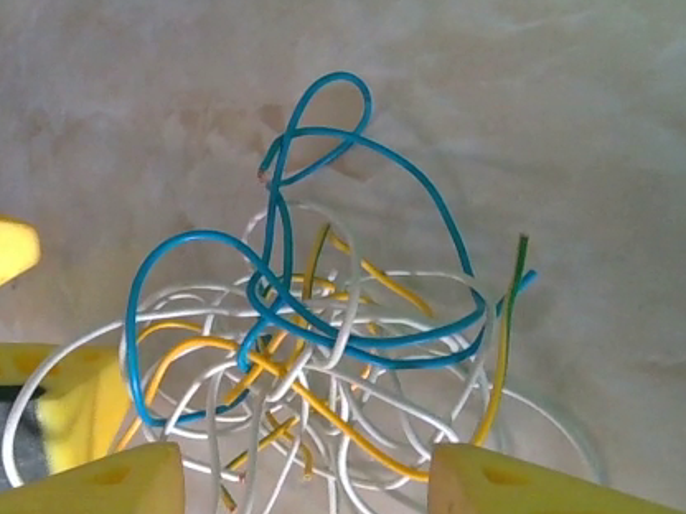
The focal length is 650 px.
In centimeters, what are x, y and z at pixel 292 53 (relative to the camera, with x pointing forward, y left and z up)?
(19.2, 1.5, 6.1)

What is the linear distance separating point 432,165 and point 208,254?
7.8 cm

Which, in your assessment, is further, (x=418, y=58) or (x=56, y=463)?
(x=418, y=58)

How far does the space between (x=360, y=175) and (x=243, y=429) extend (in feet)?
0.26

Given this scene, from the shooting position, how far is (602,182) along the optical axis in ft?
0.46

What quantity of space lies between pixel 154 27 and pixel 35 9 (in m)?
0.09

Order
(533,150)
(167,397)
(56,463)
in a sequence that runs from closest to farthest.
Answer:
(56,463), (533,150), (167,397)

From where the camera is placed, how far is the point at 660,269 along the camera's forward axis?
0.13 metres

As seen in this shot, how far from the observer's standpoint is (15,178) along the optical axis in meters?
0.27

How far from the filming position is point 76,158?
24.7 cm

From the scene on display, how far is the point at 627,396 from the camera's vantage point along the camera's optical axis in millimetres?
134

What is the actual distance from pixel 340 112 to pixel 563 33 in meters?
0.06

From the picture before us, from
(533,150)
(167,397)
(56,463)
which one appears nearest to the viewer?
(56,463)

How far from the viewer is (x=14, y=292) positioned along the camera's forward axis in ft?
0.85

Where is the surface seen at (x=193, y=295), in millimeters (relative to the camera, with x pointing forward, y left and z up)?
(204, 47, -12)

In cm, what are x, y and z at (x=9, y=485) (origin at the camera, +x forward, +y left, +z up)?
(12.6, 6.6, -4.5)

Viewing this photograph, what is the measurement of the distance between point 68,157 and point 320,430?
6.10 inches

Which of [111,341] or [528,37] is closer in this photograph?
[528,37]

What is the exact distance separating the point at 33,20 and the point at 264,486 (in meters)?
0.23

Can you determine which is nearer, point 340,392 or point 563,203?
point 563,203

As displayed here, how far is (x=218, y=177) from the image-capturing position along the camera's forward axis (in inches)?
8.00

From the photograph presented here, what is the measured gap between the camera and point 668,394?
0.427 ft

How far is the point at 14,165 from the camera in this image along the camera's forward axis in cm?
27.2
